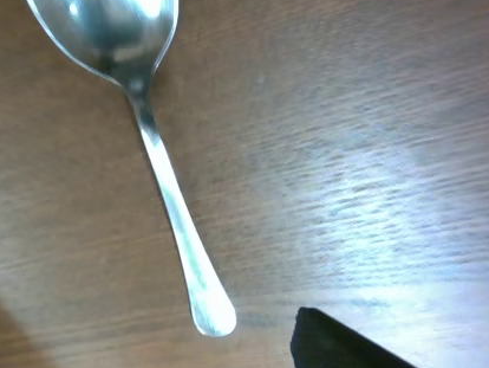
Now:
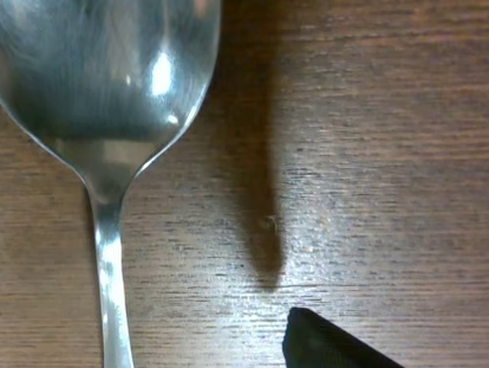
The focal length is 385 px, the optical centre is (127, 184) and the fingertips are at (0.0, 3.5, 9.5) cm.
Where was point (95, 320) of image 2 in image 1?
[158, 199]
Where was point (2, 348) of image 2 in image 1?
[99, 239]
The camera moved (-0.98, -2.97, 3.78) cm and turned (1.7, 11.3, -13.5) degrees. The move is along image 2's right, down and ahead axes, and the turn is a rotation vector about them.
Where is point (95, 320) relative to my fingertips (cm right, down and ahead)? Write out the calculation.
In image 1: (158, 199)
Lens distortion: small
With the camera's turn undone = (158, 199) rotated by (-1.7, -11.3, 13.5) degrees = (77, 208)
Shift in y = 208 - 320 = -112 px
Pixels from centre = 208 - 184 = 24 px
Depth = (focal length * move down - pixels from centre * move ahead) / shift = (385 * (-2.97) - 24 * 3.78) / (-112) = (-1143.45 - 90.72) / (-112) = -1234.17 / (-112) = 11.0 cm
Right of the camera = (x - centre x) * depth / focal length = (95 - 127) * 11.0 / 385 = -0.9 cm
Down from the camera = (y - centre y) * depth / focal length = (320 - 184) * 11.0 / 385 = 3.9 cm
From the fingertips = (right, down, depth) - fingertips = (-0.9, 3.9, 11.0) - (0.0, 3.5, 9.5) = (-0.9, 0.4, 1.5) cm
Between the fingers? maybe
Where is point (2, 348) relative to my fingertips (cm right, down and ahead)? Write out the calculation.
In image 1: (99, 239)
Lens distortion: small
With the camera's turn undone = (99, 239) rotated by (-1.7, -11.3, 13.5) degrees = (7, 235)
Shift in y = 235 - 348 = -113 px
Pixels from centre = 235 - 184 = 51 px
Depth = (focal length * move down - pixels from centre * move ahead) / shift = (385 * (-2.97) - 51 * 3.78) / (-113) = (-1143.45 - 192.78) / (-113) = -1336.23 / (-113) = 11.8 cm
Right of the camera = (x - centre x) * depth / focal length = (2 - 127) * 11.8 / 385 = -3.8 cm
Down from the camera = (y - centre y) * depth / focal length = (348 - 184) * 11.8 / 385 = 5.0 cm
From the fingertips = (right, down, depth) - fingertips = (-3.8, 5.0, 11.8) - (0.0, 3.5, 9.5) = (-3.8, 1.5, 2.3) cm
Between the fingers? no
